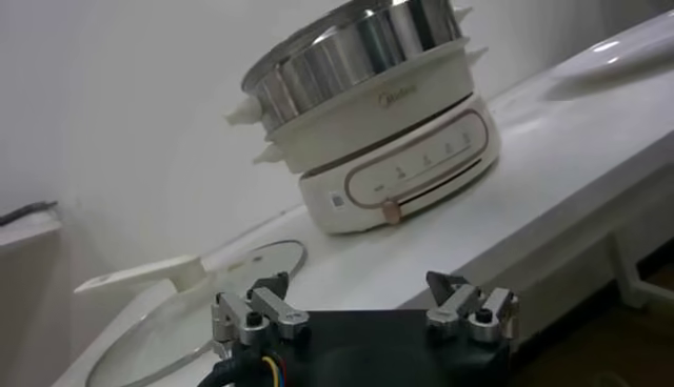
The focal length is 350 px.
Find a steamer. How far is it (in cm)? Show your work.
Pixel: (358, 47)
Edges: (318, 19), (425, 206)
Apparent size = sqrt((425 - 318)^2 + (206 - 19)^2) = 215 px
Physical size: about 22.2 cm
Depth = focal length * physical size / apparent size = 350 * 22.2 / 215 = 36.1 cm
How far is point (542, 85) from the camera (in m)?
0.751
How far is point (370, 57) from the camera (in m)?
0.345
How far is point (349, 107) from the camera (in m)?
0.362
